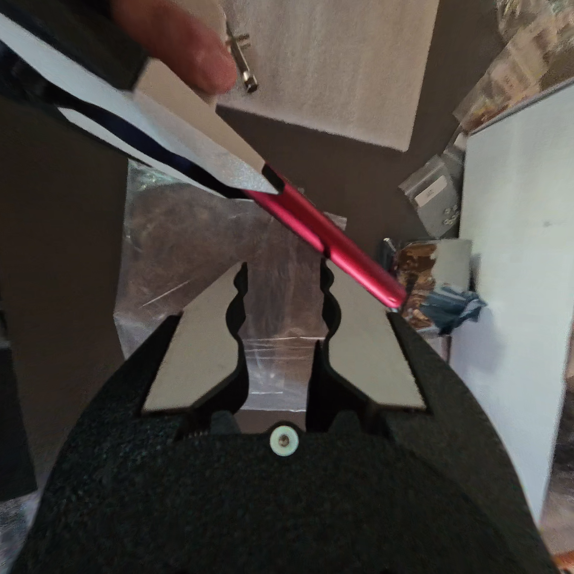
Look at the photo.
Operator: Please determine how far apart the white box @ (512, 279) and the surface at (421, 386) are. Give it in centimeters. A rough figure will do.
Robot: About 17 cm, straight-line.
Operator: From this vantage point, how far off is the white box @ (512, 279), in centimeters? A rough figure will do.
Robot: It's roughly 18 cm from the lens.
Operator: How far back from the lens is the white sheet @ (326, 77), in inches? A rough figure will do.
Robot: 7 in from the camera.
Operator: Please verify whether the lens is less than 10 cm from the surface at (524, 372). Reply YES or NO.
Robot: NO
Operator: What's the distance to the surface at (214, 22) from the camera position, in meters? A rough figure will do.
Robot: 0.09 m or so.
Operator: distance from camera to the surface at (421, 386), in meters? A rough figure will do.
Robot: The surface at (421, 386) sits about 0.07 m away.
